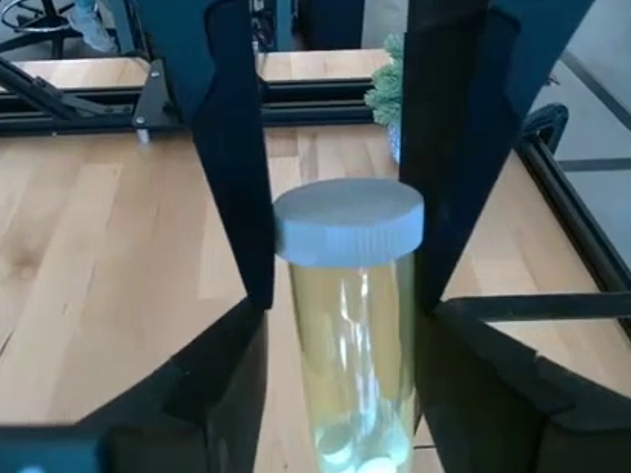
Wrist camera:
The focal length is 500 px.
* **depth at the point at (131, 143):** 22.2 inches
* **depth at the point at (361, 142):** 22.4 inches
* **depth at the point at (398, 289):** 3.6 inches
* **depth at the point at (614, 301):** 7.3 inches
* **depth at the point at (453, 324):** 3.6 inches
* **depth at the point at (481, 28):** 3.0 inches
